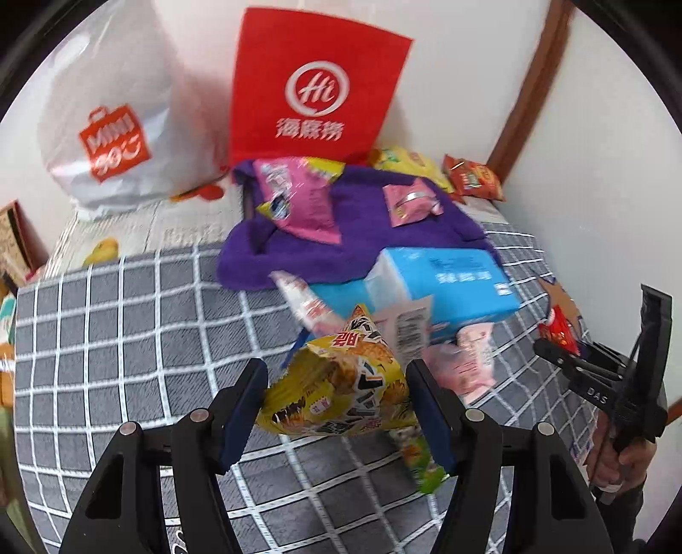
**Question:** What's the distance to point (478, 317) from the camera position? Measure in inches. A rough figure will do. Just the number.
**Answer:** 9

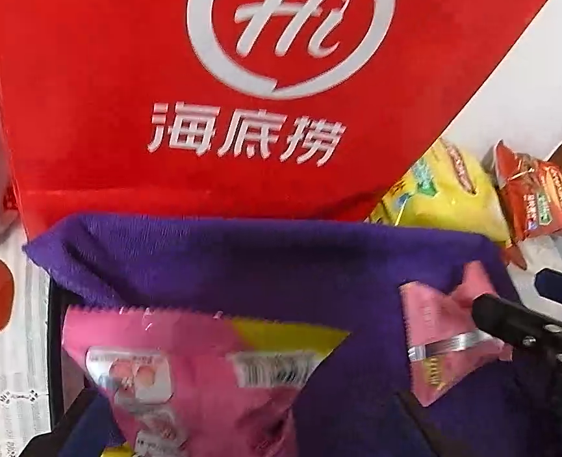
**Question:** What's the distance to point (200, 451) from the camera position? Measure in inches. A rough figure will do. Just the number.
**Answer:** 5

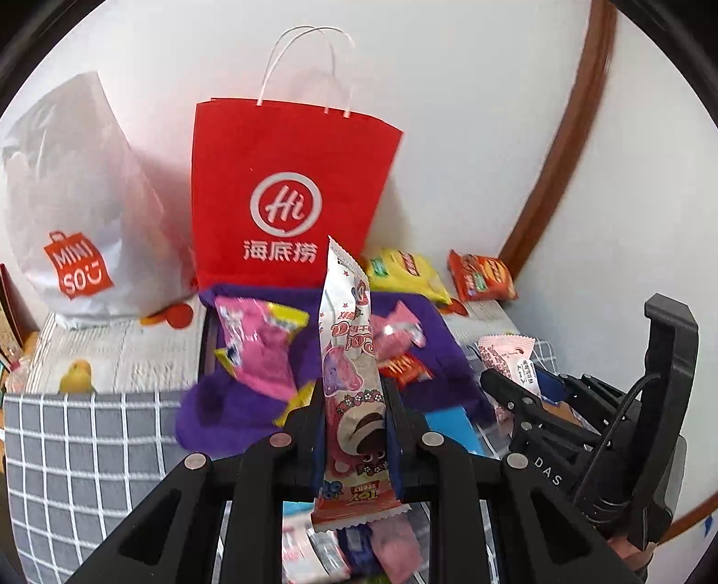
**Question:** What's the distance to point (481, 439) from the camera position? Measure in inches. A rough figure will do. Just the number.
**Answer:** 12

